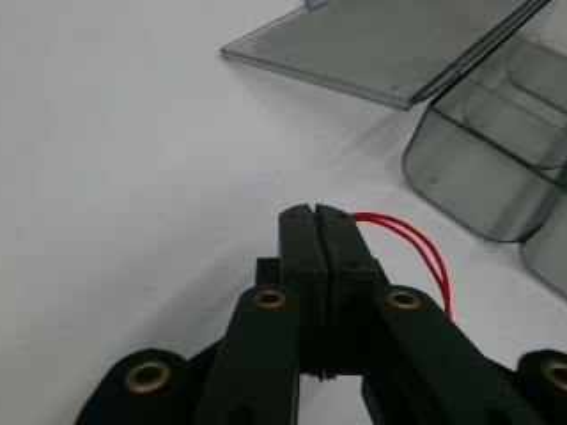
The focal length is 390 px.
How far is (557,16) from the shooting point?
29.6 centimetres

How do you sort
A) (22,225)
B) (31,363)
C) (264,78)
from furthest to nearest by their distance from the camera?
(264,78) → (22,225) → (31,363)

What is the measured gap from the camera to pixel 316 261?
8.1 centimetres

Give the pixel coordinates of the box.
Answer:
(543, 169)

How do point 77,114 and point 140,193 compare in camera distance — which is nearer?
point 140,193

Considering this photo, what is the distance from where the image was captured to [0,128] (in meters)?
0.18

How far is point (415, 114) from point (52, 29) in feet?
0.73

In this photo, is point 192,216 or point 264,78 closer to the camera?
point 192,216

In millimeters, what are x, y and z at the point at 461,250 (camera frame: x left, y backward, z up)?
(-79, -172, -17)

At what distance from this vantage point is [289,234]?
92 millimetres

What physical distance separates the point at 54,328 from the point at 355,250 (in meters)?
0.12

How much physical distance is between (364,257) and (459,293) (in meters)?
0.10

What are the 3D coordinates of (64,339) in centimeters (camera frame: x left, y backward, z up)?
(7.8, -13.5, -4.5)

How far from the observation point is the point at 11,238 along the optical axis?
0.15 meters

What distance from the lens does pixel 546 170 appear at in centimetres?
20.3

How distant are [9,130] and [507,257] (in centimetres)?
24.1

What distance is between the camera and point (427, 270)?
165mm

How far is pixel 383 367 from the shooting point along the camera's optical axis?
0.07m

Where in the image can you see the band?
(419,248)
